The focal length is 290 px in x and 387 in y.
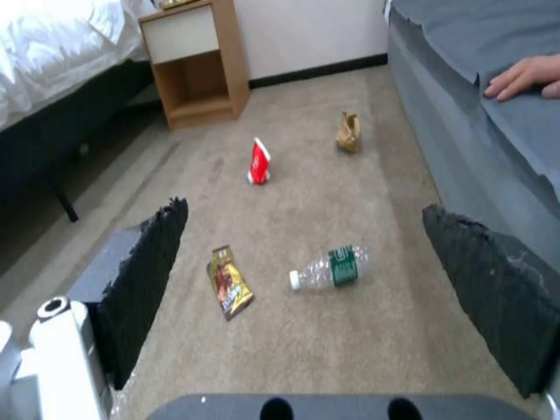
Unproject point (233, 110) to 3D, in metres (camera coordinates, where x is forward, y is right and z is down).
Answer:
(1.495, -0.246, -0.397)

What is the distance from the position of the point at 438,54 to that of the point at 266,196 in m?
0.566

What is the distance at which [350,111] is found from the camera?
129.0 centimetres

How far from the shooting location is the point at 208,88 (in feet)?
5.827

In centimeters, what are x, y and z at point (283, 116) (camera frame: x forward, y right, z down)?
(141.1, 1.7, -35.0)

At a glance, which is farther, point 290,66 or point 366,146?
point 290,66

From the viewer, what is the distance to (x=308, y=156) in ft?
3.573

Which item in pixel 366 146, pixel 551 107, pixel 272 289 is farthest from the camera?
pixel 366 146

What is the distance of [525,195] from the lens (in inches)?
13.40

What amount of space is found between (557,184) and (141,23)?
5.186ft

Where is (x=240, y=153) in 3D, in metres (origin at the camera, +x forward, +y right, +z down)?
(1.222, -0.171, -0.184)

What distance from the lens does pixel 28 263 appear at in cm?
96.0

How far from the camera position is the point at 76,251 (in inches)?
37.77

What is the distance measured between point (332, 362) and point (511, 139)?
0.385 metres

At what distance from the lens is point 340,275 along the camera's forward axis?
616 mm

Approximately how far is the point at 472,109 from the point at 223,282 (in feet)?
1.921

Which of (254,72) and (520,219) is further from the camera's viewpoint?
(254,72)

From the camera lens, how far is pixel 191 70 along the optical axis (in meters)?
1.741

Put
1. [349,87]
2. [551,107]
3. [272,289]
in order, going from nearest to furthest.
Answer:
[551,107]
[272,289]
[349,87]

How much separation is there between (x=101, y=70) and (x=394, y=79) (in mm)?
1320

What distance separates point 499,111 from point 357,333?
36.7 centimetres

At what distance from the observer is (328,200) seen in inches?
34.49

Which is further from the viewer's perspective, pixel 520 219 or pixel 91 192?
pixel 91 192
